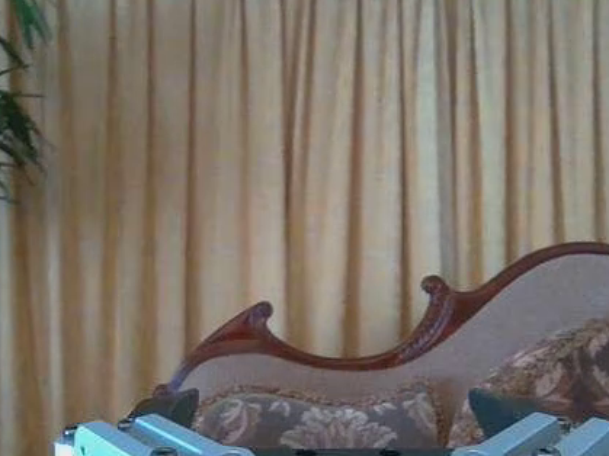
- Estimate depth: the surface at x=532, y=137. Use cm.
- About 249.0 centimeters from the camera.
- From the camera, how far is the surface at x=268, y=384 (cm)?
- 169.9 centimeters.
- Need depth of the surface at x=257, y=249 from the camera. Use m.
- About 2.362 meters from the camera.
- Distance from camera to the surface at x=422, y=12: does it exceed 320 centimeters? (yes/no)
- no
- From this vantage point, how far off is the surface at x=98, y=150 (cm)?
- 234.1 centimeters, roughly.
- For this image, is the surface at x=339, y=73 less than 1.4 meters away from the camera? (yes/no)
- no
